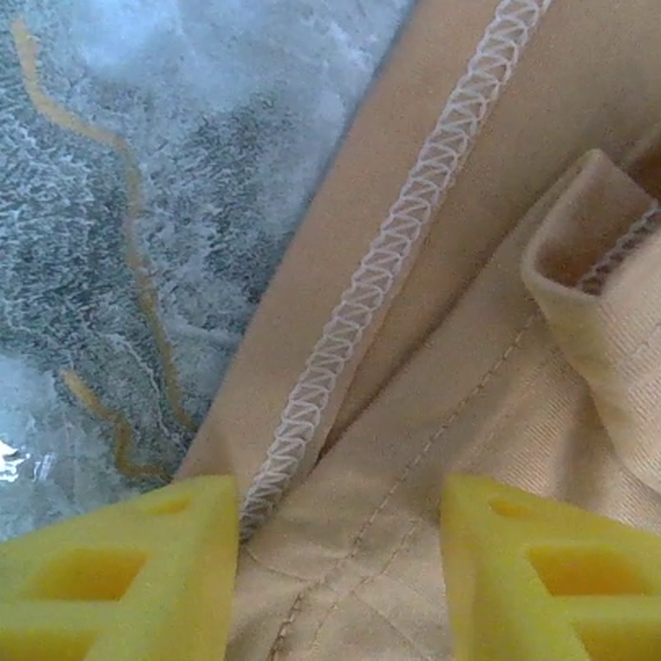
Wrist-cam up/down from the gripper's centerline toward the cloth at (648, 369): up
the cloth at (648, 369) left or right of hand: right
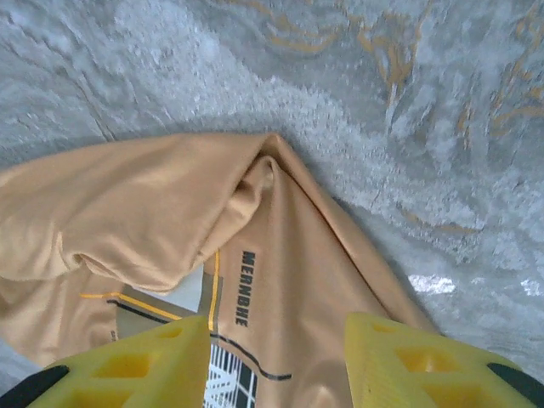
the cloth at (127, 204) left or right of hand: left
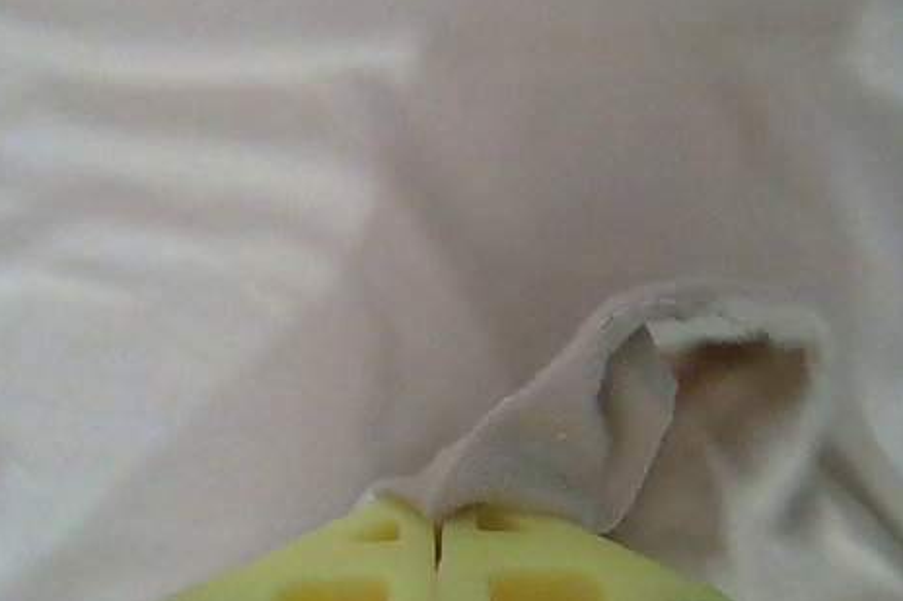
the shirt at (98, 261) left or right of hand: left
